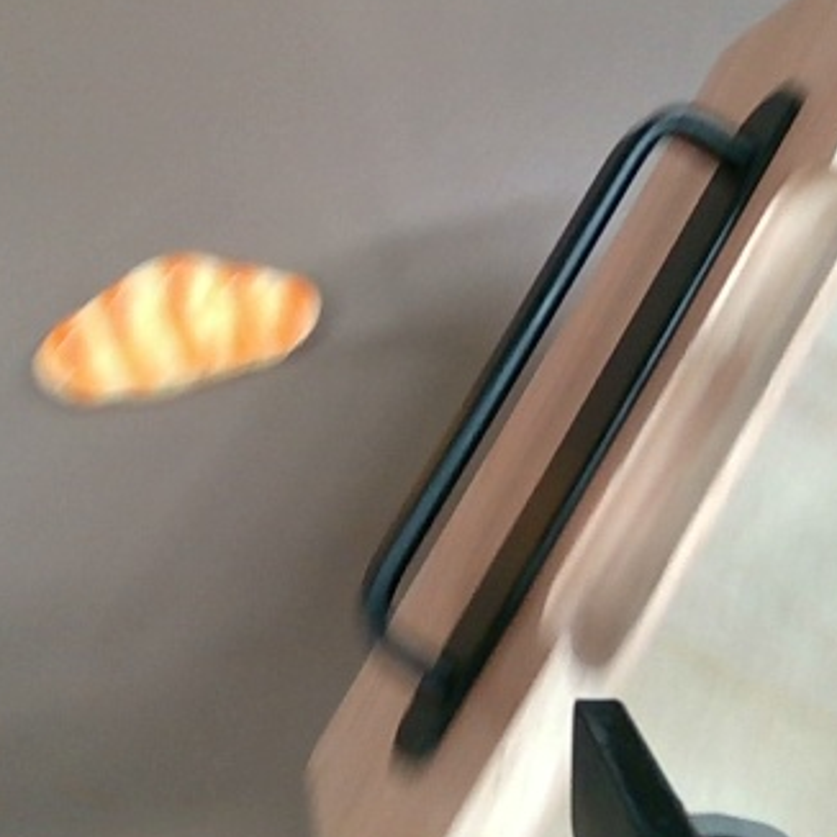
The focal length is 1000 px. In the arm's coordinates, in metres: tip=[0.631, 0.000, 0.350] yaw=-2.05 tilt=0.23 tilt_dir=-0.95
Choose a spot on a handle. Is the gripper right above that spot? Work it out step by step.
Handle: at (517, 345)
Spot straight below the gripper: (250, 483)
Gap right in the image: about 0.066 m
Gap up in the image: about 0.057 m
Image right, in the arm's axes = (cos(yaw), sin(yaw)) = (cos(-2.05), sin(-2.05)) = (-0.461, -0.887)
Image up, in the arm's axes = (-sin(yaw), cos(yaw)) = (0.887, -0.461)
Move = gap right * image right + gap up * image up = 0.066 * (-0.461, -0.887) + 0.057 * (0.887, -0.461) = (0.020, -0.085) m
Goal = tip + move = (0.631, 0.000) + (0.020, -0.085) = (0.651, -0.085) m
Length of the move = sqrt(0.020^2 + (-0.085)^2) = 0.087 m
Lined up (within 0.02 m)? 0.087 >= 0.02, so no
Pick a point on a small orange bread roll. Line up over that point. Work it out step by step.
Small orange bread roll: at (178, 329)
Spot straight below the gripper: (250, 483)
Gap right in the image: about -0.033 m
Gap up in the image: about 0.076 m
Image right, in the arm's axes = (cos(yaw), sin(yaw)) = (cos(-2.05), sin(-2.05)) = (-0.461, -0.887)
Image up, in the arm's axes = (-sin(yaw), cos(yaw)) = (0.887, -0.461)
Move = gap right * image right + gap up * image up = -0.033 * (-0.461, -0.887) + 0.076 * (0.887, -0.461) = (0.083, -0.006) m
Goal = tip + move = (0.631, 0.000) + (0.083, -0.006) = (0.714, -0.006) m
Length of the move = sqrt(0.083^2 + (-0.006)^2) = 0.083 m
Lined up before moving (within 0.02 m)? 0.083 >= 0.02, so no
